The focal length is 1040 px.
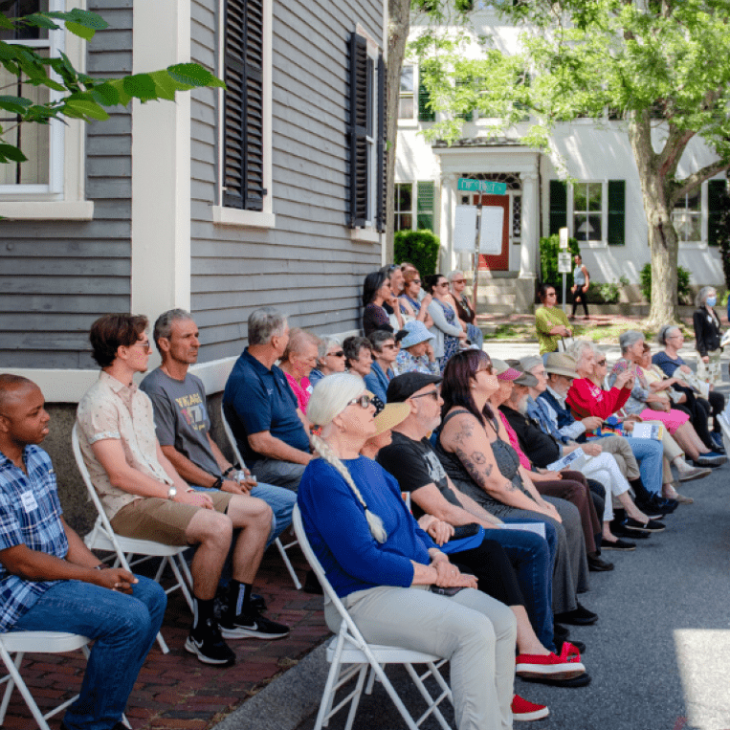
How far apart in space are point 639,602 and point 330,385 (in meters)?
3.09

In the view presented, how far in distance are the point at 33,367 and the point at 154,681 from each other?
9.38ft

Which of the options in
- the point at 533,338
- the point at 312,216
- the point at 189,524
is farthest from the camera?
the point at 533,338

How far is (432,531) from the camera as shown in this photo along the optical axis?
482 centimetres

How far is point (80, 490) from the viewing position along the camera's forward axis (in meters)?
6.84

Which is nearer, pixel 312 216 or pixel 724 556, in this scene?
pixel 724 556

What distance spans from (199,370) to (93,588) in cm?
327

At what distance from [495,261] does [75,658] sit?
89.8 ft

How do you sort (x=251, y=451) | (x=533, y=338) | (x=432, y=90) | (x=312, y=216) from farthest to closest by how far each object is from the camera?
(x=432, y=90) → (x=533, y=338) → (x=312, y=216) → (x=251, y=451)

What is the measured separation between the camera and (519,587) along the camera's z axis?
207 inches

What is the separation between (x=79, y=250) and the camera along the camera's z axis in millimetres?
6851

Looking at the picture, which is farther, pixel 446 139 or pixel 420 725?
pixel 446 139

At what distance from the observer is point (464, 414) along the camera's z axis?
578cm

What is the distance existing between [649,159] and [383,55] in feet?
41.6

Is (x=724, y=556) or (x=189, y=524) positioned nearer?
(x=189, y=524)

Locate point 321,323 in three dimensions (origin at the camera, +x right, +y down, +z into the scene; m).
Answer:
(-0.44, -0.42, 10.67)

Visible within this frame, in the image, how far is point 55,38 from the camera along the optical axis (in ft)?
22.3

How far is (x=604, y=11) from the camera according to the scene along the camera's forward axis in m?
22.2

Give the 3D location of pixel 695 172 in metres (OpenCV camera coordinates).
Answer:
(8.66, -5.05, 27.23)

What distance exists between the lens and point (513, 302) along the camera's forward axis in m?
29.7

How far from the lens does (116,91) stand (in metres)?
3.32

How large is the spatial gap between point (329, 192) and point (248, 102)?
2.67 metres

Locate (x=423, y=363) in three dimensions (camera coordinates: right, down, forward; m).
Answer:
(0.55, -0.02, 9.81)
